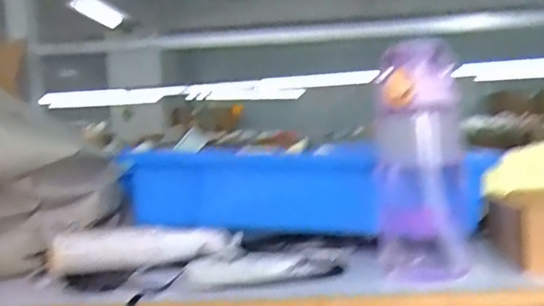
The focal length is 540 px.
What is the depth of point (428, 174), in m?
0.432
